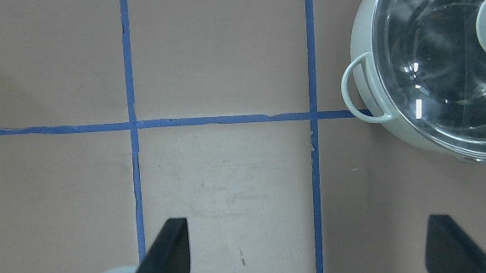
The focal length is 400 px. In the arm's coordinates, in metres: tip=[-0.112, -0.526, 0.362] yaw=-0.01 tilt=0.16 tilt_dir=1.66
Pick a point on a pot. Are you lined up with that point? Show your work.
Pot: at (458, 57)
Going straight down, the gripper lands at: (298, 148)
Gap right in the picture ≈ 0.178 m
Gap up in the picture ≈ 0.107 m
Picture right, in the arm's axes = (cos(yaw), sin(yaw)) = (cos(-0.01), sin(-0.01)) = (1.000, -0.010)
Picture up, in the arm's axes = (-sin(yaw), cos(yaw)) = (0.010, 1.000)
Move = gap right * picture right + gap up * picture up = 0.178 * (1.000, -0.010) + 0.107 * (0.010, 1.000) = (0.179, 0.105) m
Goal = tip + move = (-0.112, -0.526) + (0.179, 0.105) = (0.067, -0.421) m
Length of the move = sqrt(0.179^2 + 0.105^2) = 0.208 m
Lined up (within 0.02 m)? 0.208 >= 0.02, so no
